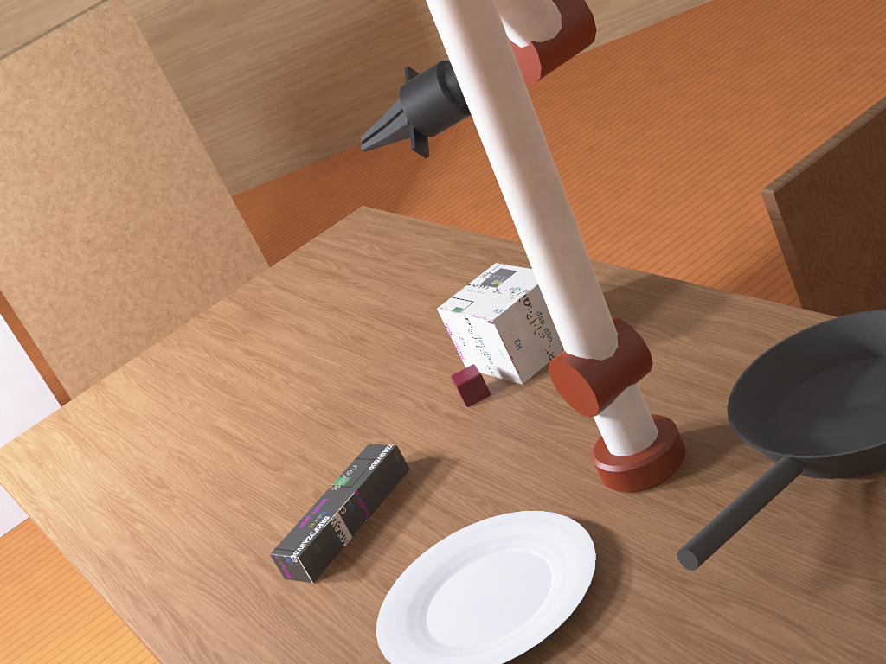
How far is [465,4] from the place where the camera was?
119.1 centimetres

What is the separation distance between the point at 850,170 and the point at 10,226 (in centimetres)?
184.4

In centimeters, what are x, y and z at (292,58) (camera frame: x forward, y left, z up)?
(487.6, 52.4, 95.0)

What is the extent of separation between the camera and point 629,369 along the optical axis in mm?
1390

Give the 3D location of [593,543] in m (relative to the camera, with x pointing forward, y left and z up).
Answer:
(1.369, -0.146, -0.206)

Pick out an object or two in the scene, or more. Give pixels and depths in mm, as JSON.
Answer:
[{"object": "block", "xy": [471, 385], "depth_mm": 1721}, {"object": "plate", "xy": [487, 590], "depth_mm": 1394}]

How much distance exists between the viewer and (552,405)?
65.00 inches

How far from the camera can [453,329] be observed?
1.778 metres

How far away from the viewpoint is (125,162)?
331.7 cm

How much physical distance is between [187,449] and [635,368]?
0.802m

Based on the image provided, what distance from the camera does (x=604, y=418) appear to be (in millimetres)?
1418

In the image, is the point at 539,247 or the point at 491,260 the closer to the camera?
the point at 539,247

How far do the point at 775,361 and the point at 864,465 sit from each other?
203 mm

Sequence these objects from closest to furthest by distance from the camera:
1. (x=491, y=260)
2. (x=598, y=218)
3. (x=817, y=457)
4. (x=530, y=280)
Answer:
1. (x=817, y=457)
2. (x=530, y=280)
3. (x=491, y=260)
4. (x=598, y=218)

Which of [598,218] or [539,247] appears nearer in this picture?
[539,247]

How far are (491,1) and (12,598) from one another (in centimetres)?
241.1

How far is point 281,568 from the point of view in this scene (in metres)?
1.563

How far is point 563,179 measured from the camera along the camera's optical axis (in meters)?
3.943
